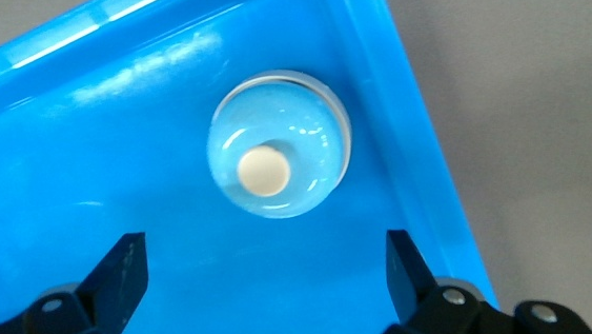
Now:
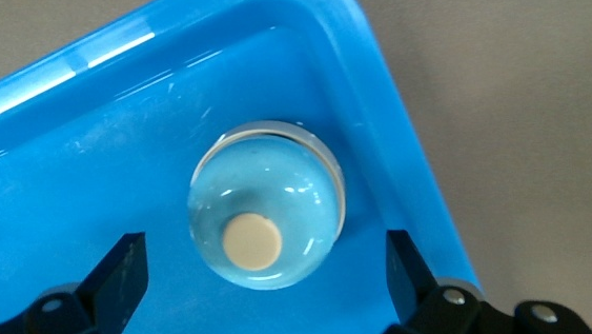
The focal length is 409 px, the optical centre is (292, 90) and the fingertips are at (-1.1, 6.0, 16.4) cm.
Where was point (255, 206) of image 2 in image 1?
[268, 141]
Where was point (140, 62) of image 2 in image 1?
[163, 14]
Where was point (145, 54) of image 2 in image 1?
[167, 6]
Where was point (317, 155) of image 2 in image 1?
[327, 103]
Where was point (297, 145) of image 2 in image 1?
[309, 92]
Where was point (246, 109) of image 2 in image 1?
[264, 59]
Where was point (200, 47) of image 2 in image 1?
[220, 0]
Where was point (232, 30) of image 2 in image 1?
out of view
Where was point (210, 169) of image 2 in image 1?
[229, 108]
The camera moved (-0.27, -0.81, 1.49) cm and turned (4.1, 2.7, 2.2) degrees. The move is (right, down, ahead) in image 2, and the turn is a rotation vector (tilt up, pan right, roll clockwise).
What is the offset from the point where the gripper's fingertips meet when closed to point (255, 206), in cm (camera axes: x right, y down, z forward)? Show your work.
In image 1: (268, 141)
Lens distortion: small
Corrected for the turn = (268, 141) rotated by (-4.1, -2.7, -2.2) degrees = (251, 173)
Shift in y = 173 − 206 = -33 px
Pixels from centre = 173 − 90 = 83 px
Depth = (focal length × move down − pixels from centre × move ahead) / shift = (409 × (-0.81) − 83 × 1.49) / (-33) = (-331.29 − 123.67) / (-33) = -454.96 / (-33) = 13.8 cm
Right of the camera = (x − centre x) × depth / focal length = (255 − 292) × 13.8 / 409 = -1.2 cm
Down from the camera = (y − centre y) × depth / focal length = (206 − 90) × 13.8 / 409 = 3.9 cm
Offset = (right, down, depth) − fingertips = (-1.2, 3.9, 13.8) − (-1.1, 6.0, 16.4) = (-0.1, -2.1, -2.6) cm
If I closed now, would that point be between the fingertips? no
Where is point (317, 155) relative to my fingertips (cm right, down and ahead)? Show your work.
In image 1: (327, 103)
Lens distortion: small
Corrected for the turn = (327, 103) rotated by (-4.1, -2.7, -2.2) degrees = (309, 131)
Shift in y = 131 − 155 = -24 px
Pixels from centre = 131 − 90 = 41 px
Depth = (focal length × move down − pixels from centre × move ahead) / shift = (409 × (-0.81) − 41 × 1.49) / (-24) = (-331.29 − 61.09) / (-24) = -392.38 / (-24) = 16.3 cm
Right of the camera = (x − centre x) × depth / focal length = (317 − 292) × 16.3 / 409 = 1.0 cm
Down from the camera = (y − centre y) × depth / focal length = (155 − 90) × 16.3 / 409 = 2.6 cm
Offset = (right, down, depth) − fingertips = (1.0, 2.6, 16.3) − (-1.1, 6.0, 16.4) = (2.1, -3.4, -0.1) cm
If I closed now, would that point be between the fingertips? no
